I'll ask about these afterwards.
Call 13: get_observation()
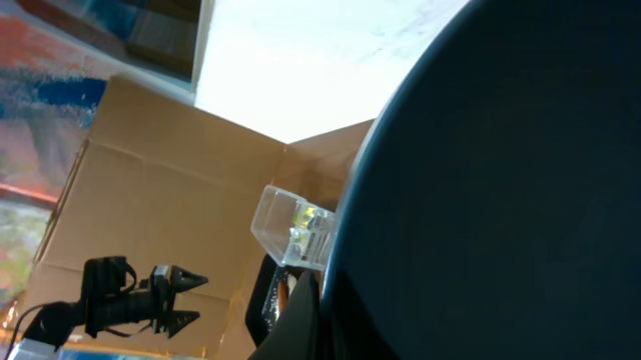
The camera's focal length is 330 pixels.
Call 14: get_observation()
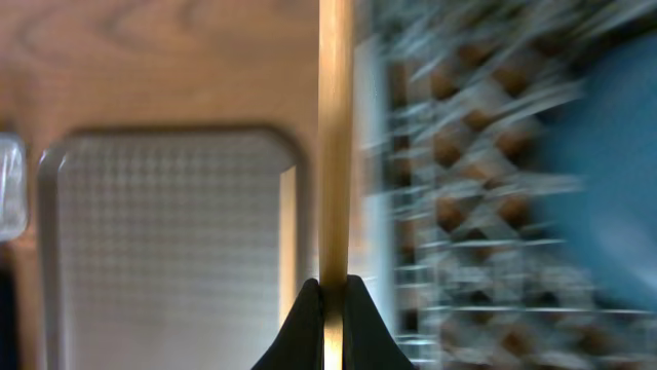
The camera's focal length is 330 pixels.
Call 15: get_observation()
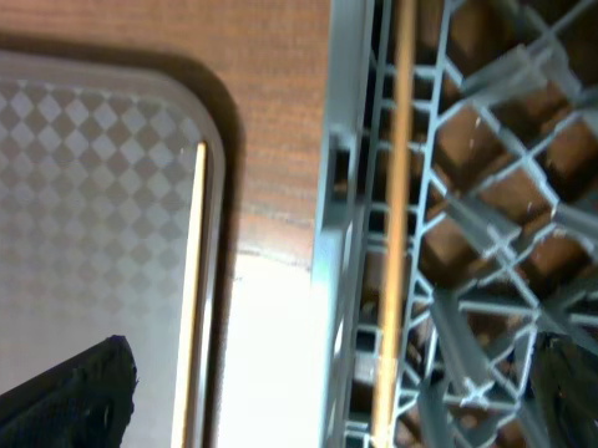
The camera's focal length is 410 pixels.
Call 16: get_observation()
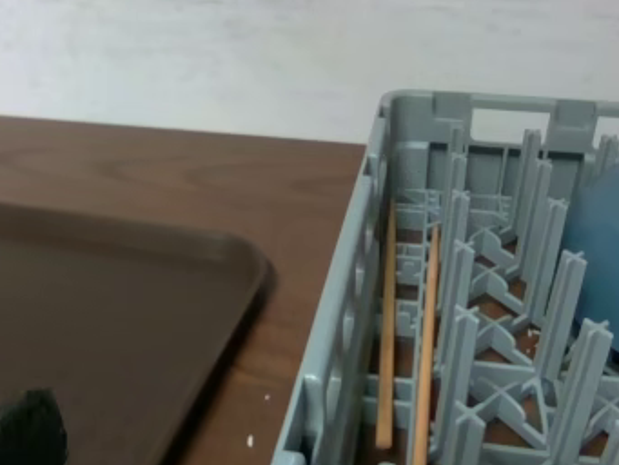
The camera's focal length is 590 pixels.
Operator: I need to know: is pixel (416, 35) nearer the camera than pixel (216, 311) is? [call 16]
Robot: no
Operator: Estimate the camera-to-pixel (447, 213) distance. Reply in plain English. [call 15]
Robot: 192 millimetres from the camera.
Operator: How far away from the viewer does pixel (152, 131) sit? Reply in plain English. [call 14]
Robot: I'd say 351 millimetres.
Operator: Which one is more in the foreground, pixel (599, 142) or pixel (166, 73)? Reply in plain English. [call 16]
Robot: Pixel (599, 142) is nearer.
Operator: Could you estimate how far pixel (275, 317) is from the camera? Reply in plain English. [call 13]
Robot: Depth: 765 millimetres.
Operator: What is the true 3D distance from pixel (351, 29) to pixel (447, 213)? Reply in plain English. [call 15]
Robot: 108 millimetres
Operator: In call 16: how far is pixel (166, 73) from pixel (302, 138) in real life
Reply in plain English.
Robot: The distance is about 162 millimetres.
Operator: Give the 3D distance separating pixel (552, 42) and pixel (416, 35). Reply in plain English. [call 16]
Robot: roughly 126 millimetres
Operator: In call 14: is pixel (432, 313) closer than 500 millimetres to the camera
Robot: yes
